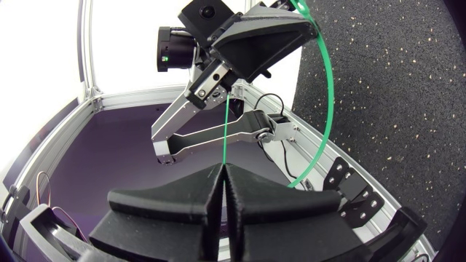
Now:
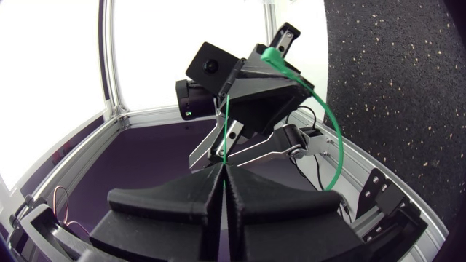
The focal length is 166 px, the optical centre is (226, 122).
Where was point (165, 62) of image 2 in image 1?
[141, 44]
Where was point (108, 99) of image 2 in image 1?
[82, 81]
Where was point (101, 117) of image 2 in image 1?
[76, 100]
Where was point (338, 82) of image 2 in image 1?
[308, 74]
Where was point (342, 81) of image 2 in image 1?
[312, 74]
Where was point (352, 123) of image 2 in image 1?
[319, 113]
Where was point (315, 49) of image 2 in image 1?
hidden
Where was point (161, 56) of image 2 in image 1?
[137, 38]
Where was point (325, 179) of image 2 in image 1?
[291, 164]
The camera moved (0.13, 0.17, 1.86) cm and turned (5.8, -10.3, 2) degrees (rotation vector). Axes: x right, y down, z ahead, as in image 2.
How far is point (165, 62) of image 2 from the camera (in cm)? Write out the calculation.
Match in image 1: (141, 44)
Lens distortion: too large to triangulate
Depth by eye ≈ 66.0 cm
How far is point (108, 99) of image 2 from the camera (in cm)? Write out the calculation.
Match in image 1: (82, 81)
Lens distortion: too large to triangulate
Depth by eye ≈ 62.7 cm
